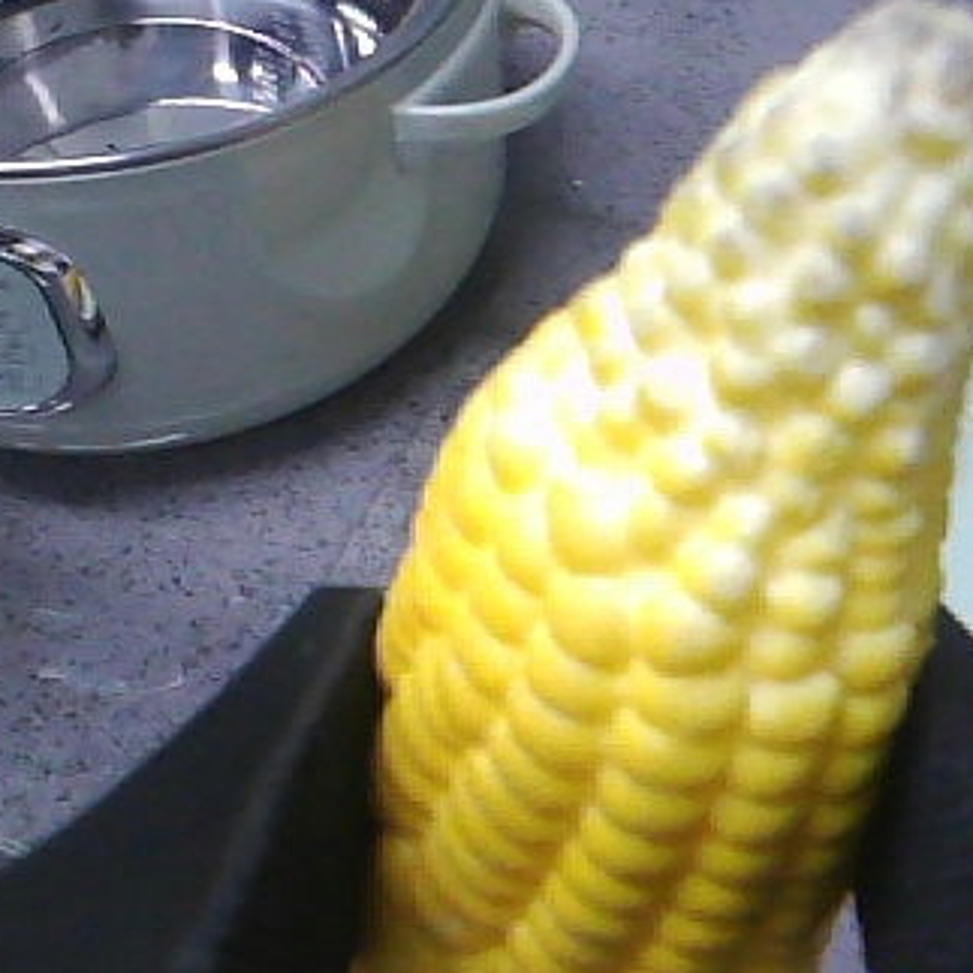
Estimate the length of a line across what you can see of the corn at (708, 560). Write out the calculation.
Real size ≈ 3.6 cm
Endpoints: (419, 512), (936, 598)
Size in the image = √((936 − 419)² + (598 − 512)²) = 524 px
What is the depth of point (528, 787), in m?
0.097
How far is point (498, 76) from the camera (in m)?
0.455
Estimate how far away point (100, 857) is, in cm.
7.9
